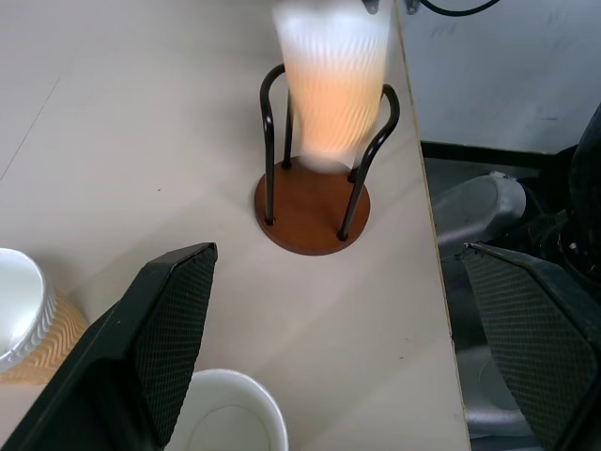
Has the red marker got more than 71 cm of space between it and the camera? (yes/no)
I can't spot any red marker.
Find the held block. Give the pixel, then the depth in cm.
I can't spot any held block.
Distance of the holder from the lens? Use a full sentence.
The range from the camera to the holder is 33.5 cm.
